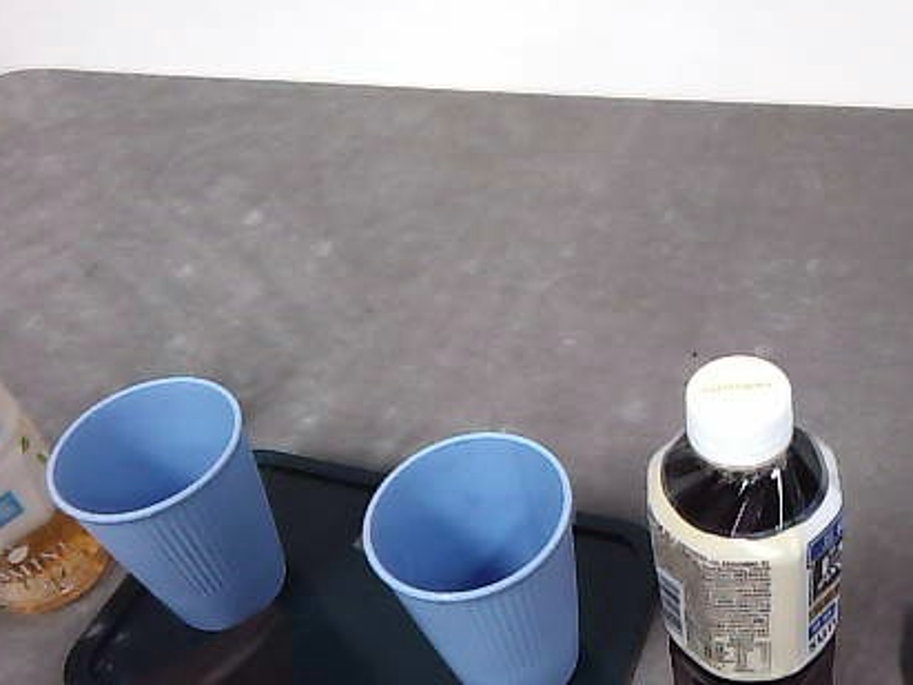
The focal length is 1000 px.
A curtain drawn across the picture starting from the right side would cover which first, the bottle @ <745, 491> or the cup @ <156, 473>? the bottle
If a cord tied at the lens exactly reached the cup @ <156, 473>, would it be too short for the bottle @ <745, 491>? no
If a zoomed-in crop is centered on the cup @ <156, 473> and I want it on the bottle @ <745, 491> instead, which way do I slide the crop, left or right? right
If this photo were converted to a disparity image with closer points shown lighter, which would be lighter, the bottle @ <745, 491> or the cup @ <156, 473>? the bottle
